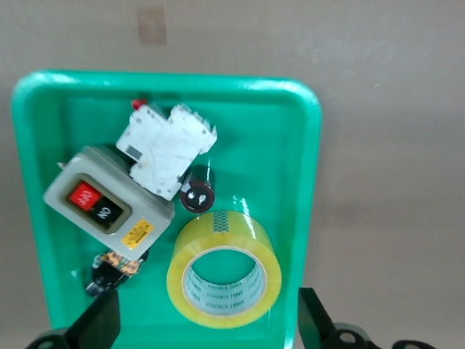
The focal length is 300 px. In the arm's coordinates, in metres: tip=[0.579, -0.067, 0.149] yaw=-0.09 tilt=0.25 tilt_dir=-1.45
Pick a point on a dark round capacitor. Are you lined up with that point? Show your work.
Dark round capacitor: pixel (198, 188)
Going straight down, the gripper lands at: (210, 212)
Offset right in the picture ≈ -0.010 m
Offset up in the picture ≈ 0.022 m
Picture right, in the arm's axes = (cos(yaw), sin(yaw)) = (cos(-0.09), sin(-0.09)) = (0.996, -0.090)
Picture up, in the arm's axes = (-sin(yaw), cos(yaw)) = (0.090, 0.996)
Move = offset right × picture right + offset up × picture up = -0.010 × (0.996, -0.090) + 0.022 × (0.090, 0.996) = (-0.008, 0.023) m
New position = tip + move = (0.579, -0.067) + (-0.008, 0.023) = (0.571, -0.044) m
Length of the move = √((-0.008)² + 0.023²) = 0.024 m
Lined up (within 0.02 m)? 0.024 ≥ 0.02, so no
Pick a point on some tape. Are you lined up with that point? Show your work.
Tape: pixel (232, 305)
Going straight down, the gripper lands at: (210, 212)
Offset right in the picture ≈ 0.018 m
Offset up in the picture ≈ -0.115 m
Picture right, in the arm's axes = (cos(yaw), sin(yaw)) = (cos(-0.09), sin(-0.09)) = (0.996, -0.090)
Picture up, in the arm's axes = (-sin(yaw), cos(yaw)) = (0.090, 0.996)
Move = offset right × picture right + offset up × picture up = 0.018 × (0.996, -0.090) + (-0.115) × (0.090, 0.996) = (0.008, -0.116) m
New position = tip + move = (0.579, -0.067) + (0.008, -0.116) = (0.587, -0.183) m
Length of the move = √(0.008² + (-0.116)²) = 0.116 m
Lined up (within 0.02 m)? 0.116 ≥ 0.02, so no
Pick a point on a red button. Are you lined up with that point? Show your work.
Red button: pixel (84, 196)
Going straight down, the gripper lands at: (210, 212)
Offset right in the picture ≈ -0.104 m
Offset up in the picture ≈ 0.020 m
Picture right, in the arm's axes = (cos(yaw), sin(yaw)) = (cos(-0.09), sin(-0.09)) = (0.996, -0.090)
Picture up, in the arm's axes = (-sin(yaw), cos(yaw)) = (0.090, 0.996)
Move = offset right × picture right + offset up × picture up = -0.104 × (0.996, -0.090) + 0.020 × (0.090, 0.996) = (-0.102, 0.029) m
New position = tip + move = (0.579, -0.067) + (-0.102, 0.029) = (0.477, -0.038) m
Length of the move = √((-0.102)² + 0.029²) = 0.106 m
Lined up (within 0.02 m)? 0.106 ≥ 0.02, so no
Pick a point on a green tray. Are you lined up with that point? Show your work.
Green tray: pixel (262, 159)
Going straight down, the gripper lands at: (210, 212)
Offset right in the picture ≈ 0.051 m
Offset up in the picture ≈ 0.033 m
Picture right, in the arm's axes = (cos(yaw), sin(yaw)) = (cos(-0.09), sin(-0.09)) = (0.996, -0.090)
Picture up, in the arm's axes = (-sin(yaw), cos(yaw)) = (0.090, 0.996)
Move = offset right × picture right + offset up × picture up = 0.051 × (0.996, -0.090) + 0.033 × (0.090, 0.996) = (0.054, 0.028) m
New position = tip + move = (0.579, -0.067) + (0.054, 0.028) = (0.633, -0.039) m
Length of the move = √(0.054² + 0.028²) = 0.061 m
Lined up (within 0.02 m)? 0.061 ≥ 0.02, so no
